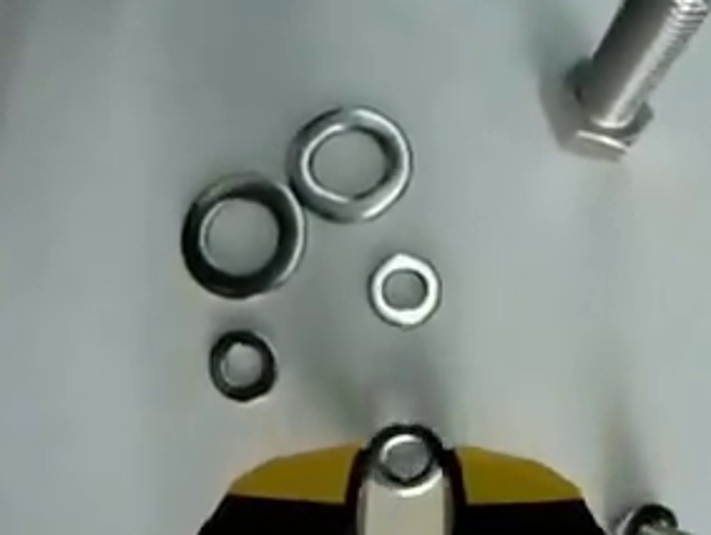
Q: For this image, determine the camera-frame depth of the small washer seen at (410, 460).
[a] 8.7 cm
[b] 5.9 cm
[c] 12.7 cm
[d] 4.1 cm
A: c
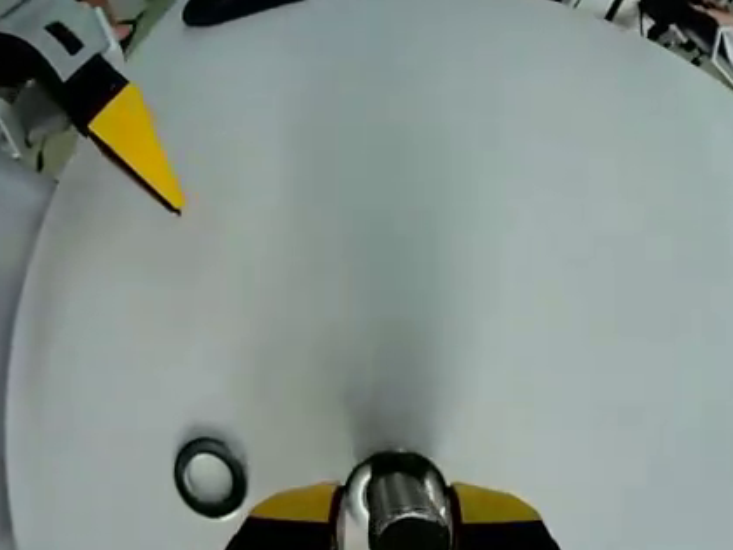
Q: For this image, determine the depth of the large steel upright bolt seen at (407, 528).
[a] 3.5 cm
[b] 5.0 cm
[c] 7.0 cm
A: c
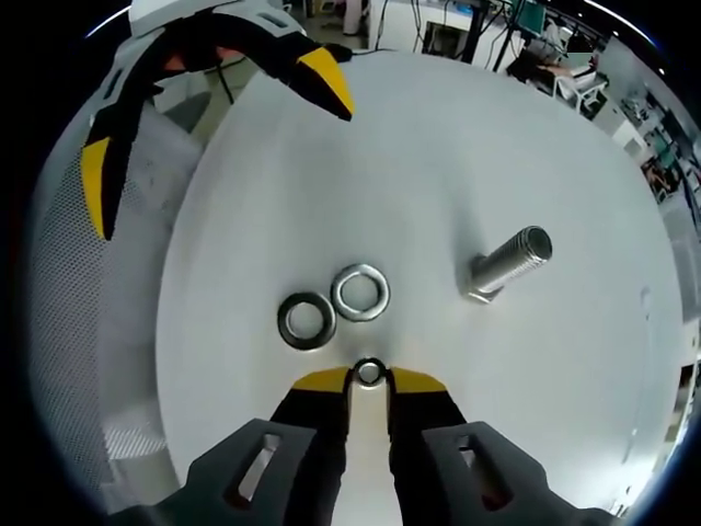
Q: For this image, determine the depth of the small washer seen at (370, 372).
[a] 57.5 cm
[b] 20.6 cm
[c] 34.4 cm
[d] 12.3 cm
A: d
